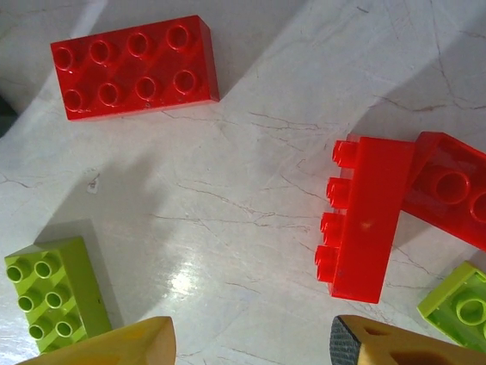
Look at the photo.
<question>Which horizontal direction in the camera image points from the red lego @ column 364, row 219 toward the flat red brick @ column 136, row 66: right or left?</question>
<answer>left</answer>
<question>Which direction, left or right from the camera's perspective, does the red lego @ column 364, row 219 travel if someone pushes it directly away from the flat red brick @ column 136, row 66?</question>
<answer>right</answer>
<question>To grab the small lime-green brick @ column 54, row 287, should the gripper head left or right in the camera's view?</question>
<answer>left</answer>
